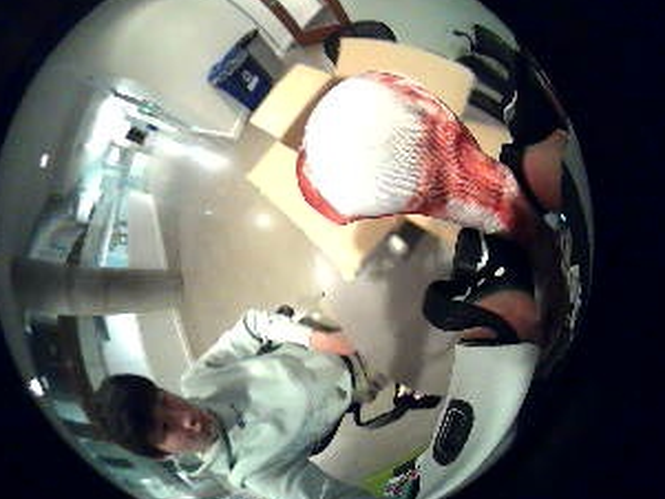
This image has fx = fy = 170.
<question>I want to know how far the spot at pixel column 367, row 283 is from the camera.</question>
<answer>38.7 cm.</answer>
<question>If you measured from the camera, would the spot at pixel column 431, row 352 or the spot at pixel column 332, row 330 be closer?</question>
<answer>The spot at pixel column 431, row 352.</answer>
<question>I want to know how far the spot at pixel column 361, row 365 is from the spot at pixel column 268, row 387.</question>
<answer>35.2 cm.</answer>
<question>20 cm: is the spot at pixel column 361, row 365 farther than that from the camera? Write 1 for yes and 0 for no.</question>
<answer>1</answer>
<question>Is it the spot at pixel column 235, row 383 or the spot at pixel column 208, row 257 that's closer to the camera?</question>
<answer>The spot at pixel column 235, row 383.</answer>
